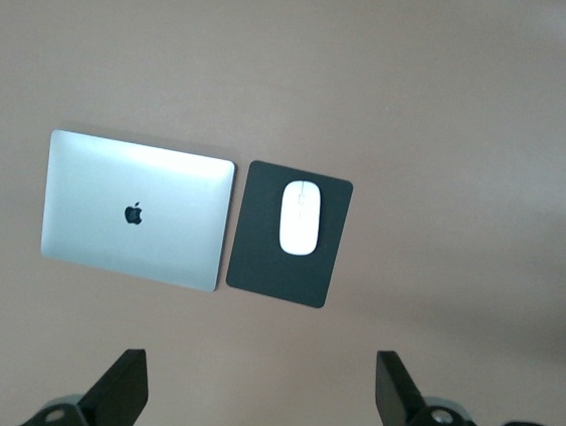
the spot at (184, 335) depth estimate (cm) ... 64.8
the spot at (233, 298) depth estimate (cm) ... 63.5
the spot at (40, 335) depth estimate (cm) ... 66.9
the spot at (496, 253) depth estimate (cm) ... 59.4
